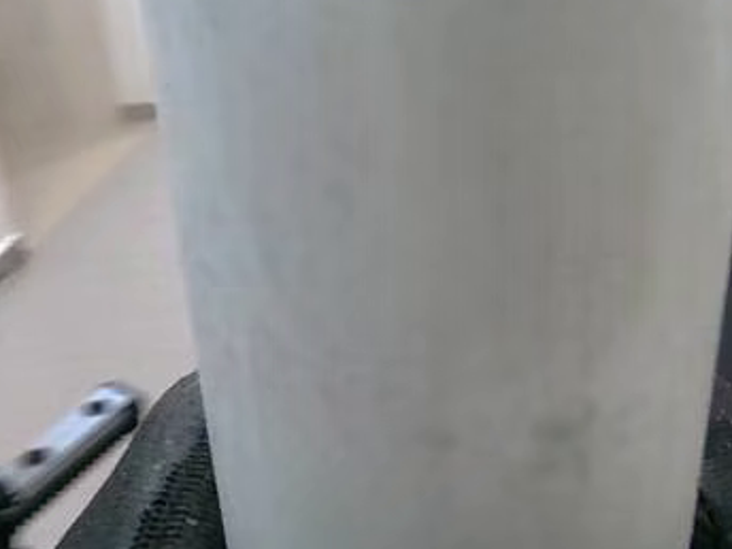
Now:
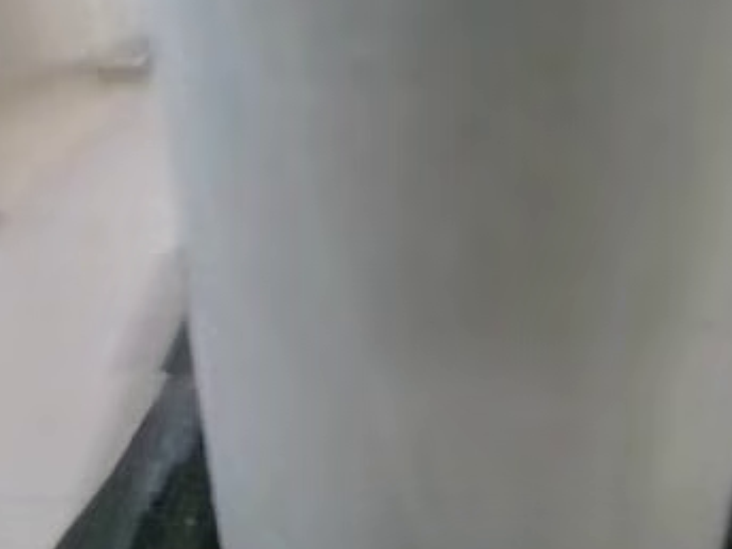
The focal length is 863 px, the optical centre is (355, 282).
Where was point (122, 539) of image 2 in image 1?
on the gripper
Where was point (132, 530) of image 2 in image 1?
on the gripper
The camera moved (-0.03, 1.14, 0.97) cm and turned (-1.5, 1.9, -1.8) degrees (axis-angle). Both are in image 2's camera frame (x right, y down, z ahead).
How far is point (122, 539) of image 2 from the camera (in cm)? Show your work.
Match in image 1: it moves with the camera, so can't triangulate
Depth by eye ≈ 6.2 cm
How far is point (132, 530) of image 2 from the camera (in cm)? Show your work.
Match in image 1: it moves with the camera, so can't triangulate
Depth by eye ≈ 6.2 cm
